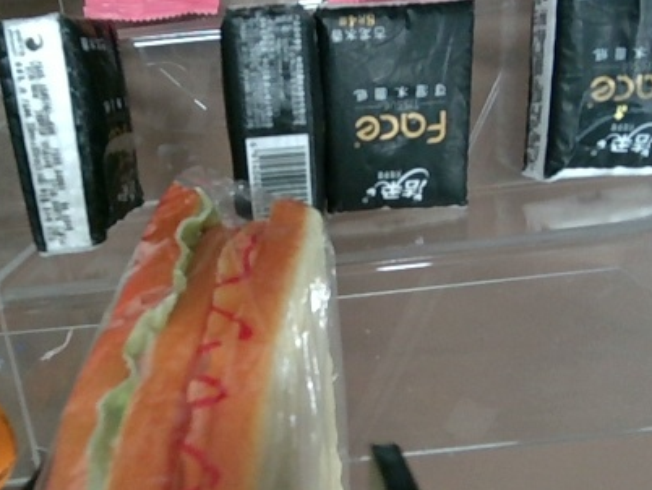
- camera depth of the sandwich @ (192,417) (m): 0.130
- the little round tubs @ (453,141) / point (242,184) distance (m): Not in this picture
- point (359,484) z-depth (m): 0.388
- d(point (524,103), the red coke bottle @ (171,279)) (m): Not in this picture
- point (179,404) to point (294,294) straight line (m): 0.043
